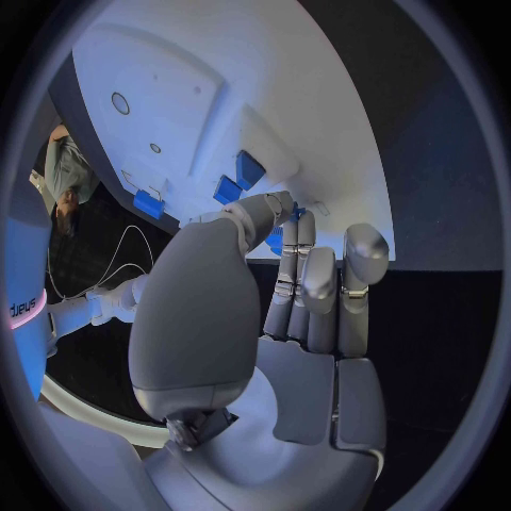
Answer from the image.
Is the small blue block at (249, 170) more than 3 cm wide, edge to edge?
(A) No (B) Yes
(A)
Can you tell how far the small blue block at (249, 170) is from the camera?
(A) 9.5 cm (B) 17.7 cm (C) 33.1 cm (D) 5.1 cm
(A)
